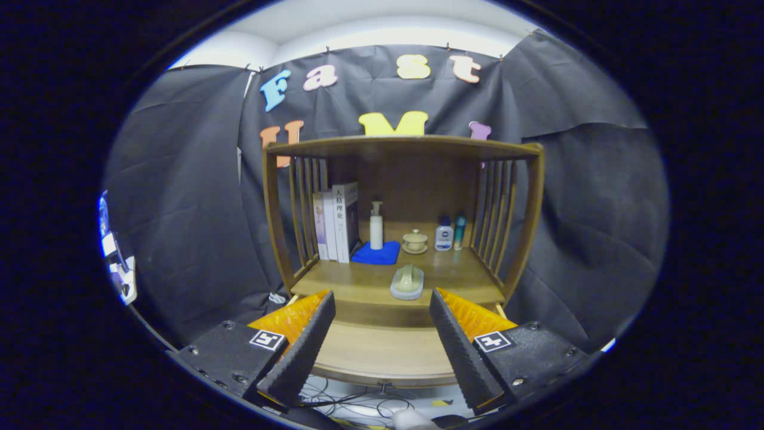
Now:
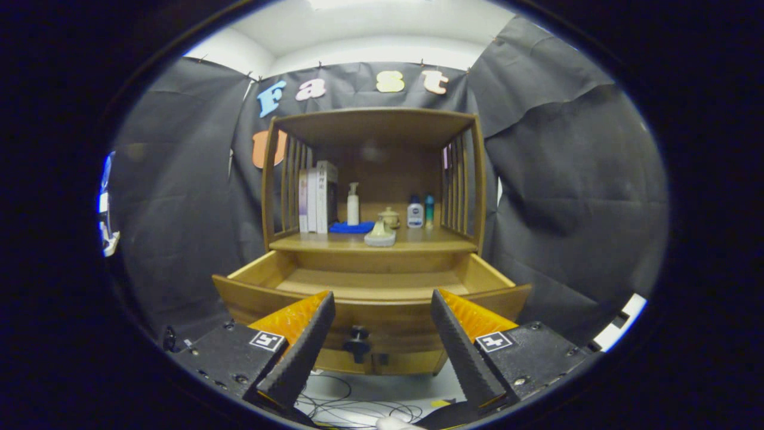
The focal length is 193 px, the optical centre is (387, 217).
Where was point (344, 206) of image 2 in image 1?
[367, 227]
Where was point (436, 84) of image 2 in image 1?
[467, 71]
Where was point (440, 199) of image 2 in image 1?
[473, 219]
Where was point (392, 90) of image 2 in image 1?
[416, 76]
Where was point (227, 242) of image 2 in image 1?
[246, 247]
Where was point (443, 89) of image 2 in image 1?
[475, 78]
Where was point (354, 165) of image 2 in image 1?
[376, 179]
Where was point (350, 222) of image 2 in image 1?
[373, 245]
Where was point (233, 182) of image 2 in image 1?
[244, 184]
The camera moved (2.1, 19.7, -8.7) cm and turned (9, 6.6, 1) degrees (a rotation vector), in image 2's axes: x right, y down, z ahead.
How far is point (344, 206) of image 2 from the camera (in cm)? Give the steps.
Match in image 1: (367, 227)
Lens distortion: small
Corrected for the turn = (367, 227) rotated by (-9, -6.6, -1) degrees = (344, 259)
Parallax in y = 259 - 206 = 53 px
Pixels from centre = 259 - 217 = 42 px
Depth = (focal length · move down - pixels from centre · move ahead) / parallax = (193 · 19.7 - 42 · (-8.7)) / 53 = (3802.1 - (-365.4)) / 53 = 4167.5 / 53 = 78.6 cm
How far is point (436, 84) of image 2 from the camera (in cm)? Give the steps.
Match in image 1: (467, 71)
Lens distortion: too large to triangulate
Depth ≈ 102.1 cm
